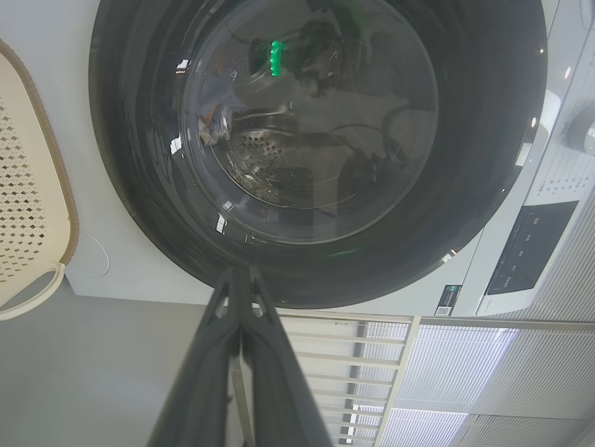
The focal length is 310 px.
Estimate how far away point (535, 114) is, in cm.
27.6
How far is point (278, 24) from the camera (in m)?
0.316
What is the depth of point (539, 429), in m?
0.785
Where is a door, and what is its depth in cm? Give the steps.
Position in the image: (141, 157)
Edge pixels: (102, 154), (517, 154)
Size in the image = 517 − 102 = 415 px
Real size ≈ 43.8 cm
Distance = focal length × real size ÷ size in the image = 310 × 43.8 ÷ 415 = 32.7 cm
